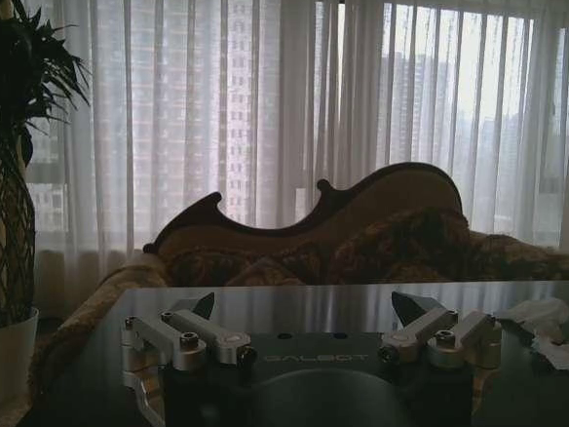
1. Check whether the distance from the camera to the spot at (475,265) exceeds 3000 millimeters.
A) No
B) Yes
A
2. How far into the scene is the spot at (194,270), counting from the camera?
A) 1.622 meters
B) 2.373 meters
A
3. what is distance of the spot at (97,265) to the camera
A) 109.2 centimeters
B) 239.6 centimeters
B
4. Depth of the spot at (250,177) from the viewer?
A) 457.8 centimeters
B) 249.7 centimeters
B
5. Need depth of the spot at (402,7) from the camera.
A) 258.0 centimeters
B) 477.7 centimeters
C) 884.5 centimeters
A
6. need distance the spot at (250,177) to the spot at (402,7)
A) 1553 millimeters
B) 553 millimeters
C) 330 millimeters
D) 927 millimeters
A
